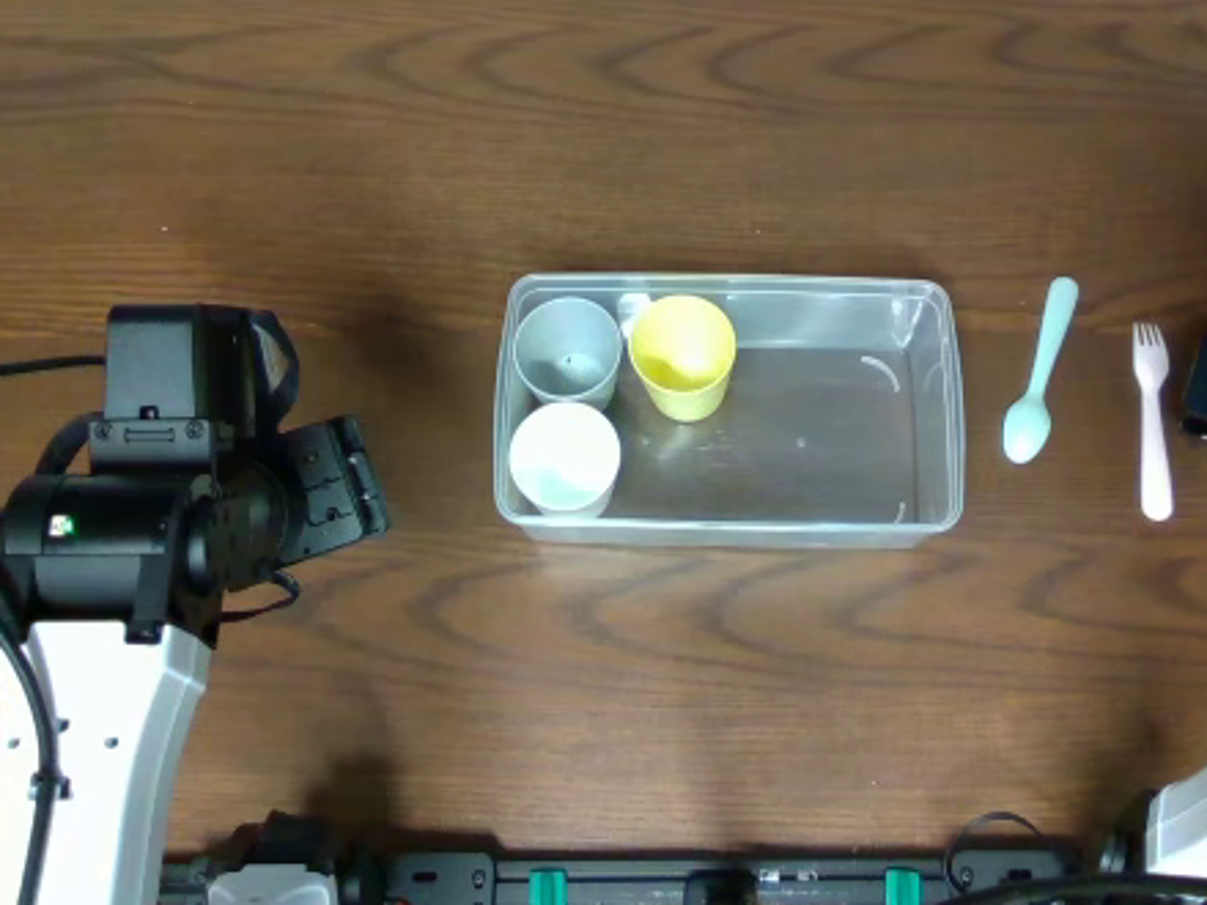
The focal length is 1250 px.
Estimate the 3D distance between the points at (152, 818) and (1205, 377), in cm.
68.8
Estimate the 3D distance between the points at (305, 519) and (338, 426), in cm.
5.6
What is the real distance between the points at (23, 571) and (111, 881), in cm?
11.5
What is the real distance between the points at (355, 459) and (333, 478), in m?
0.02
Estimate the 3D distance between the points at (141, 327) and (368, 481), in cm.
17.2
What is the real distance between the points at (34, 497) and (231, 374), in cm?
10.3
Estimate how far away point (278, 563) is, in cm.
63.9
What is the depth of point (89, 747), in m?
0.43
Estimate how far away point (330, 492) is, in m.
0.64
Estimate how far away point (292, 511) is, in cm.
61.1
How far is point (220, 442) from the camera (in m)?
0.54
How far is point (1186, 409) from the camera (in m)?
0.82
